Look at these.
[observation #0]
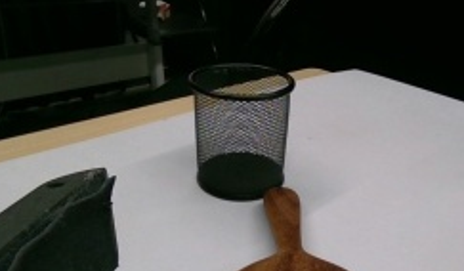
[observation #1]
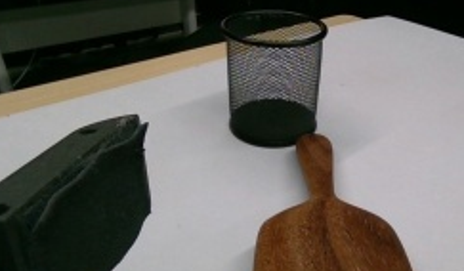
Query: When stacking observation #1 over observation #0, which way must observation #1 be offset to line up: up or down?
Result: Down
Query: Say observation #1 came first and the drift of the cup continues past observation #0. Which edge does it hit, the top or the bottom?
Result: The bottom
